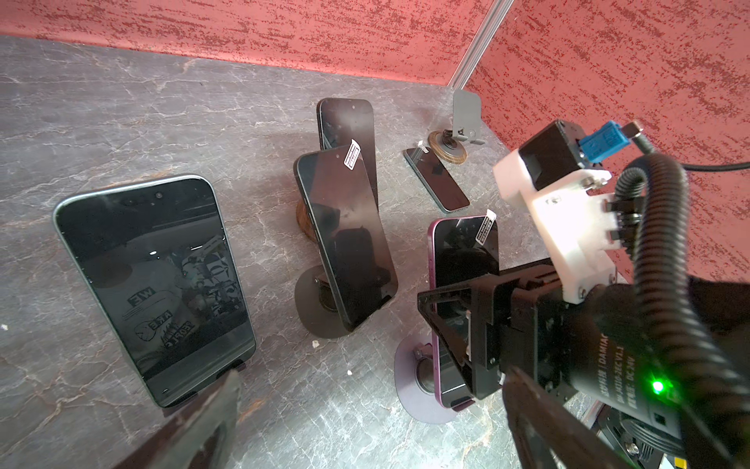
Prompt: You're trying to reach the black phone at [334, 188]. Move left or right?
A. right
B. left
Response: B.

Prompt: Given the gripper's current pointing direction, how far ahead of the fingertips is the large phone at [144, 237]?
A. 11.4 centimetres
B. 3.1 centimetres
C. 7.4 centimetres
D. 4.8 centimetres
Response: C.

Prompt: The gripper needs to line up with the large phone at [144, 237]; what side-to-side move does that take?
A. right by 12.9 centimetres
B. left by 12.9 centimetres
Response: B.

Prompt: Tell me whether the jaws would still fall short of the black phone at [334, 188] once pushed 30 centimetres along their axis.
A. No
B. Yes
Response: A.

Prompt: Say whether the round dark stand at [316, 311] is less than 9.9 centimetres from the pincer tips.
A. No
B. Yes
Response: A.

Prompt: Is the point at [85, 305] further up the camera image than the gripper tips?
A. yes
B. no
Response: A.

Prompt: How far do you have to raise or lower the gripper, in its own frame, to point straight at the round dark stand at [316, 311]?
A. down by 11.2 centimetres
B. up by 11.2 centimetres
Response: A.

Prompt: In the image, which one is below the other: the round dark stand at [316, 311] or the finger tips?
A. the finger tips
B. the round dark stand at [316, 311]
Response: A.

